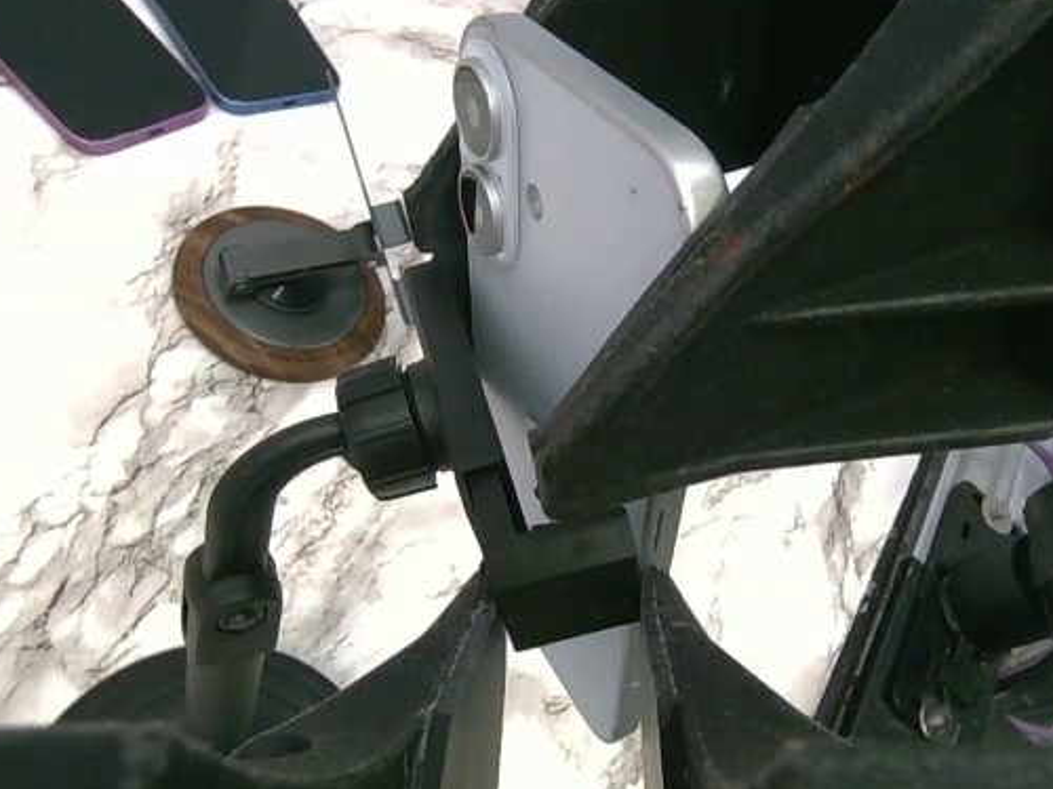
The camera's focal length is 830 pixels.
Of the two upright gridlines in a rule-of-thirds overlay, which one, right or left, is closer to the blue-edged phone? left
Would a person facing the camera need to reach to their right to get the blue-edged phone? yes
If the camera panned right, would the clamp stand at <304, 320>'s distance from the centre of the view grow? yes
